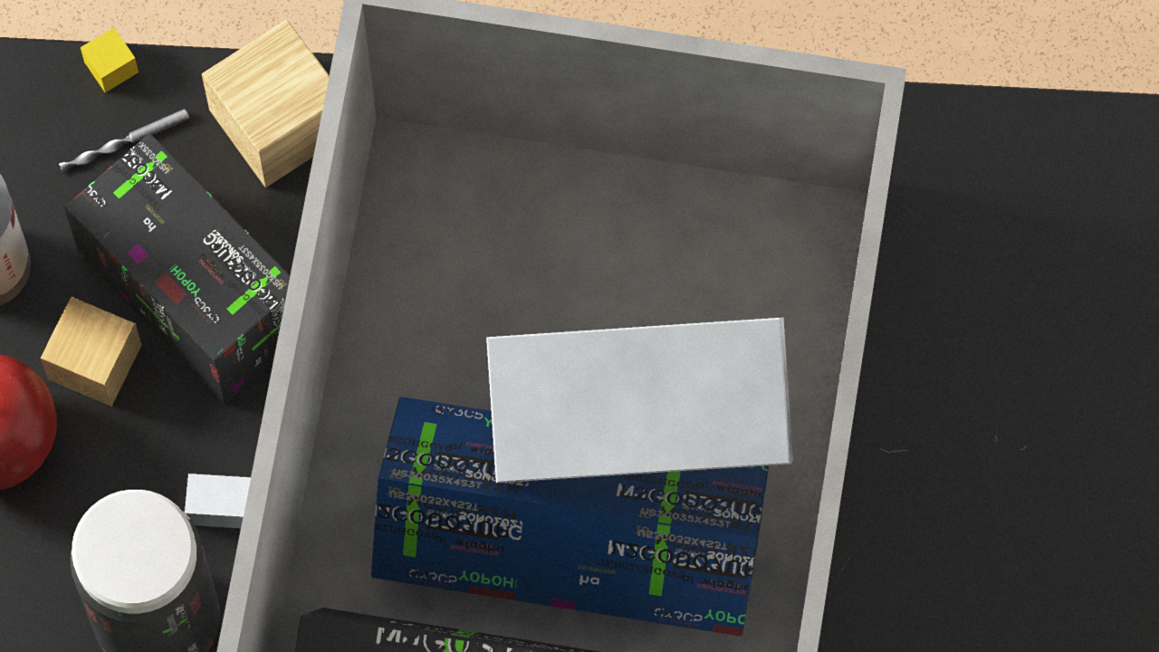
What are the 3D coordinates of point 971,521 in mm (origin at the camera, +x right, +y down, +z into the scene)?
(215, 107, 2590)

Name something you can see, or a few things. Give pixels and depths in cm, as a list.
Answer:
- cube (90, 351): 258.2 cm

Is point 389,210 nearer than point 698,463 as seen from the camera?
No

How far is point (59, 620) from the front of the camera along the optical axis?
2.57 meters

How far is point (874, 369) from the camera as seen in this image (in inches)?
103.07

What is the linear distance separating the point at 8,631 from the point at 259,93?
326 mm

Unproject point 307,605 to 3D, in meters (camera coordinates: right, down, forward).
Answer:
(-0.148, 0.152, 2.573)

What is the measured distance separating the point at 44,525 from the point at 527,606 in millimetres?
269

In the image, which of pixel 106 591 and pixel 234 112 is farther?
pixel 234 112

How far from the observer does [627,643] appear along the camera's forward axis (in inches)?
101.00

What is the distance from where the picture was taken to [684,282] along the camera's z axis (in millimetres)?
2631

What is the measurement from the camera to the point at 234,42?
368.3 cm

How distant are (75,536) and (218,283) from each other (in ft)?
0.60

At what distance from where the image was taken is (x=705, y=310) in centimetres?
262.6

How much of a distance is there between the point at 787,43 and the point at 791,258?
3.485 feet

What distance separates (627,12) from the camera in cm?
369.0

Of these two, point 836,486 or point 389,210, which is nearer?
point 836,486

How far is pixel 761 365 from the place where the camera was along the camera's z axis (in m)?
2.44
